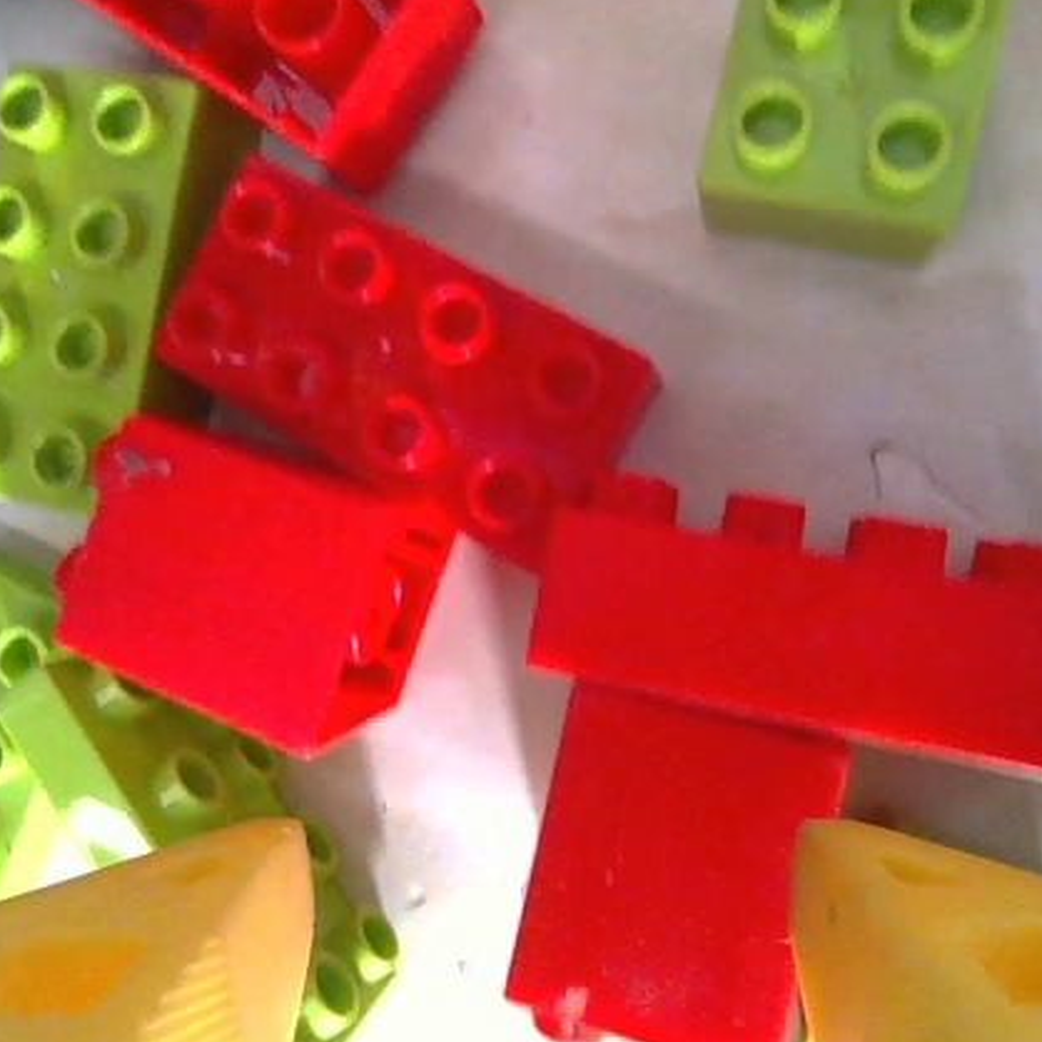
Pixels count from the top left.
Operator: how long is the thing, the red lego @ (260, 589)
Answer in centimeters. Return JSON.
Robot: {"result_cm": 5}
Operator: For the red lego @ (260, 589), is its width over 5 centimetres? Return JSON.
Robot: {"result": false}
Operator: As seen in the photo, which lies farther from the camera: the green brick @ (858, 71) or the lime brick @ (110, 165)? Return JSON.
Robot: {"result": "lime brick"}
